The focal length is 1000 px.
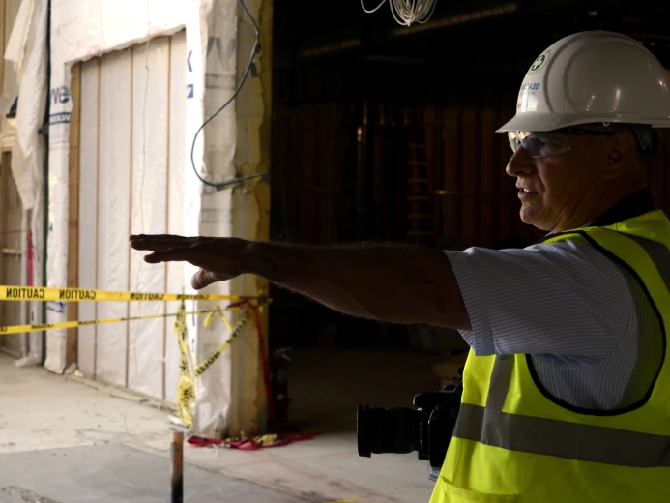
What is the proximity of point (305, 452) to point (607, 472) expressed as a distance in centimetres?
566

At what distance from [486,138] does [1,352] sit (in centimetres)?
886

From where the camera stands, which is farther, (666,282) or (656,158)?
(656,158)

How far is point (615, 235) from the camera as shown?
4.93 ft

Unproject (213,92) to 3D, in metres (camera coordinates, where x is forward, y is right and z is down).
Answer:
(7.25, -0.89, -1.16)

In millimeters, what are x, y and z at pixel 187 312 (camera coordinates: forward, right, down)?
(7555, -1120, 465)

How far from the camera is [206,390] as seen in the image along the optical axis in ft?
23.9

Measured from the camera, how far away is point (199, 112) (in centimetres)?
737

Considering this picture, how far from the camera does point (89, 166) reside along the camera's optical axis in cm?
1023

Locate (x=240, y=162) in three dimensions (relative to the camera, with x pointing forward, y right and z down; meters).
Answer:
(7.31, -0.69, -0.66)

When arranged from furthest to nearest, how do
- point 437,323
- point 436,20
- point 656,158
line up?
point 656,158, point 436,20, point 437,323

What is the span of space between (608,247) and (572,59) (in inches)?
16.9

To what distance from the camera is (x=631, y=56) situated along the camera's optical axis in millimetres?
1716

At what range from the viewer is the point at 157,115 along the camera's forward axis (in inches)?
351

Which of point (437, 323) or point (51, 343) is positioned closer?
point (437, 323)

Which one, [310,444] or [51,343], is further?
[51,343]

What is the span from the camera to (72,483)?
6116 mm

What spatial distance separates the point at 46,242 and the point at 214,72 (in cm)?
448

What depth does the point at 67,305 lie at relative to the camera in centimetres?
1045

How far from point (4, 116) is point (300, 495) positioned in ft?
26.0

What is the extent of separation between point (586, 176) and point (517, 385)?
15.5 inches

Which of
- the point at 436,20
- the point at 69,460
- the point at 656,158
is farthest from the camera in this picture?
the point at 656,158

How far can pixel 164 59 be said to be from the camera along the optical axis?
28.8 ft
